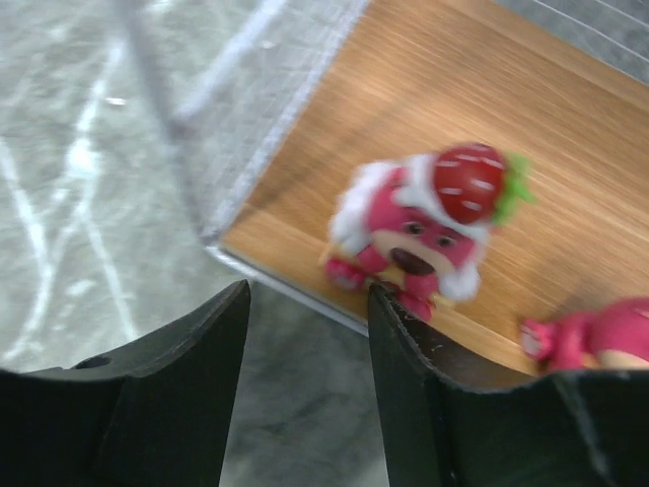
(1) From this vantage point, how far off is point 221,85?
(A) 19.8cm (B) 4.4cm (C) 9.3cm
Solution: (C) 9.3cm
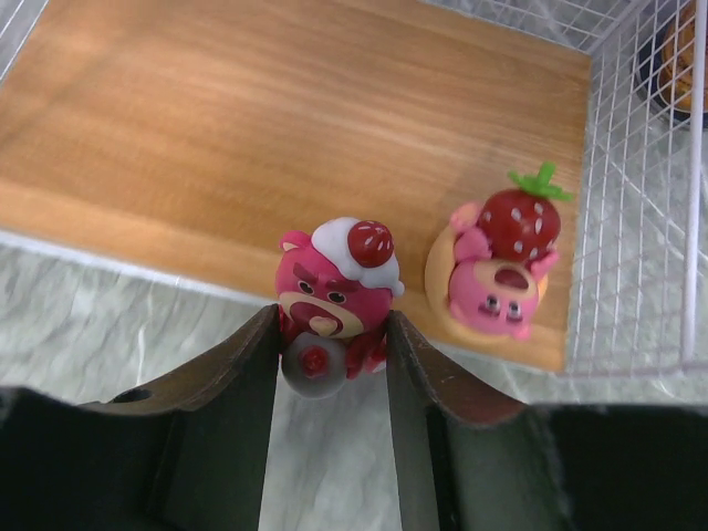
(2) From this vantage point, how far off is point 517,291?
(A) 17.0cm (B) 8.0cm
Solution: (A) 17.0cm
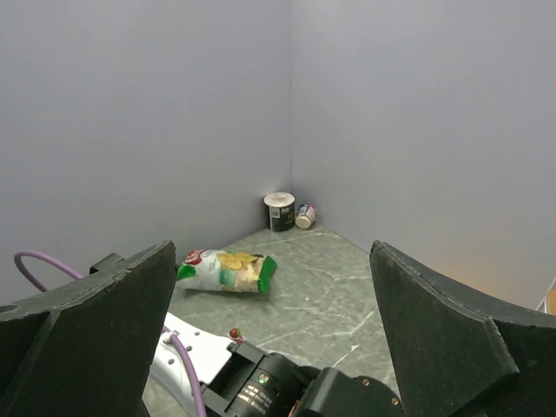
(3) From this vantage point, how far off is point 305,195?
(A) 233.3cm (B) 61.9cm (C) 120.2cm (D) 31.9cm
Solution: (C) 120.2cm
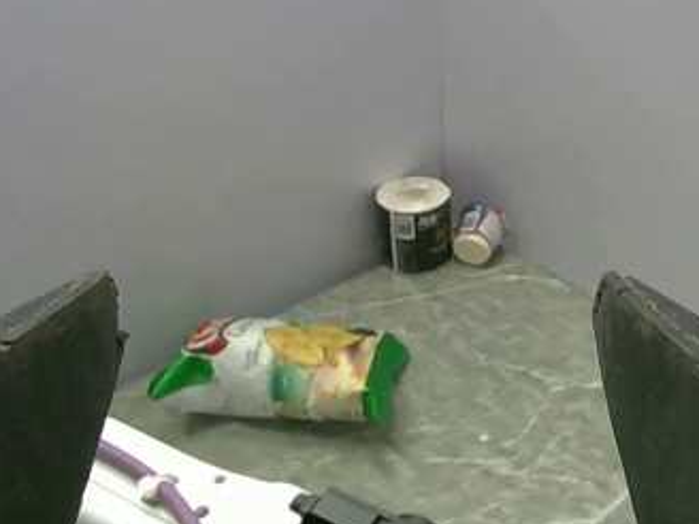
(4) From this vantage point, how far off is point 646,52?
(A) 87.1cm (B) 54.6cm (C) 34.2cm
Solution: (A) 87.1cm
